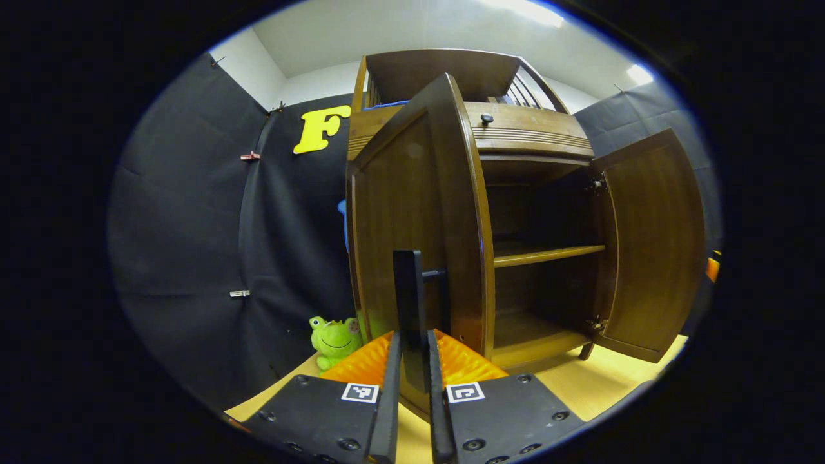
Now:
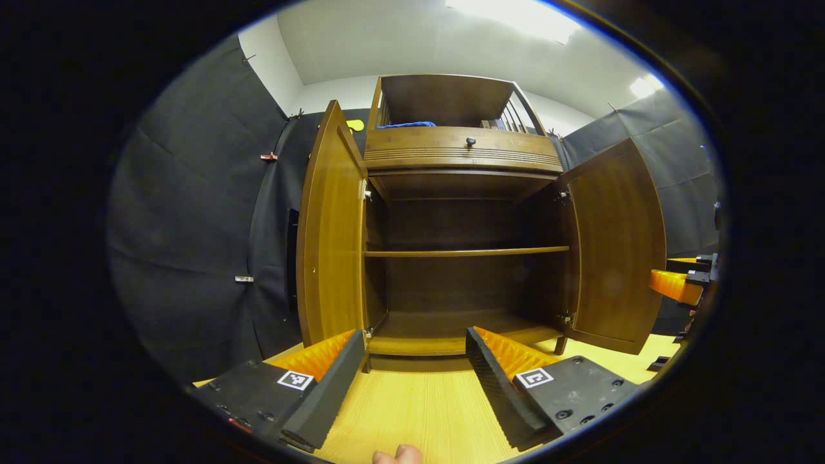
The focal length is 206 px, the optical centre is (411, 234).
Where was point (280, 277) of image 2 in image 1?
[278, 285]
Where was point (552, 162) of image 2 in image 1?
[582, 145]
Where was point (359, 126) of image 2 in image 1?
[347, 112]
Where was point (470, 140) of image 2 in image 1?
[486, 118]
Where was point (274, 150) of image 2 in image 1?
[255, 148]
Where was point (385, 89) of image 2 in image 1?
[371, 68]
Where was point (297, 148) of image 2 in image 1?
[280, 142]
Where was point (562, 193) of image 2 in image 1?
[596, 182]
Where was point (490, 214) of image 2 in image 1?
[505, 203]
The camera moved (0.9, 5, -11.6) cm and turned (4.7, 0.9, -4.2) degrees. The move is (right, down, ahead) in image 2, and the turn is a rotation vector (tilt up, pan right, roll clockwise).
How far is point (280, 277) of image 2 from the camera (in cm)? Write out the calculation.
Same point in image 1: (278, 285)
Lens distortion: too large to triangulate
Depth by eye ~ 85.4 cm
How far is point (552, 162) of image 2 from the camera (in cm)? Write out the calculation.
Same point in image 1: (582, 145)
Lens distortion: too large to triangulate
Depth by eye ~ 46.2 cm
